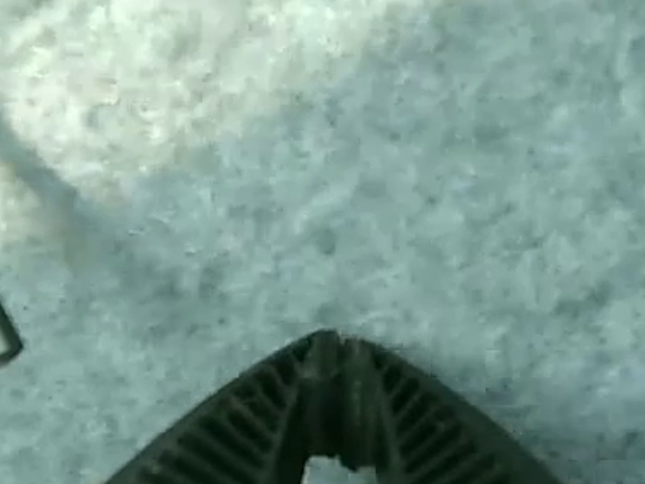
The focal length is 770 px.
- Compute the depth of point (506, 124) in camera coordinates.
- Approx. 11.1 centimeters
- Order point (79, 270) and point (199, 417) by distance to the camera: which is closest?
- Point (199, 417)
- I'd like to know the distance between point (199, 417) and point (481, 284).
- Approx. 4.6 centimeters
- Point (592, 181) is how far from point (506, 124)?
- Approx. 1.5 centimeters
